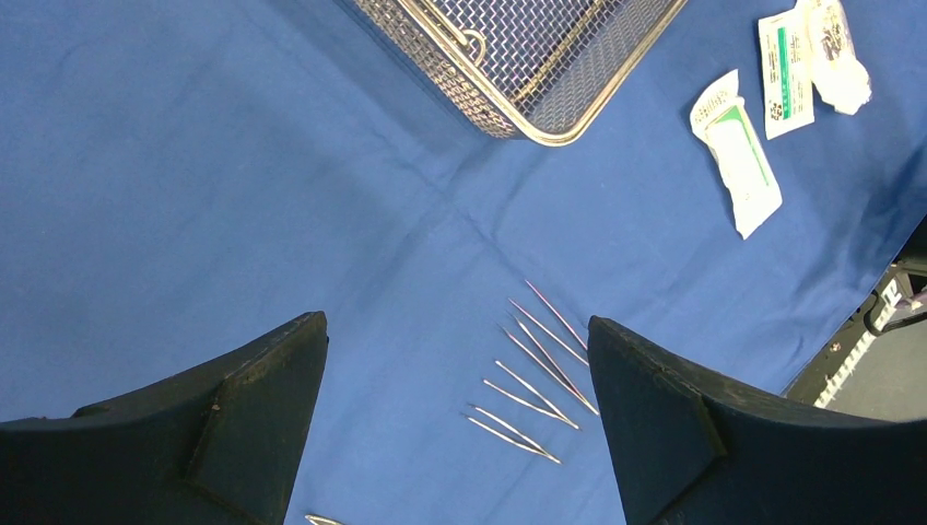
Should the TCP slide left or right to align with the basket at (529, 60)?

Right.

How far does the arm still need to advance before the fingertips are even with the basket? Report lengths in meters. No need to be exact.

Approx. 0.21 m.

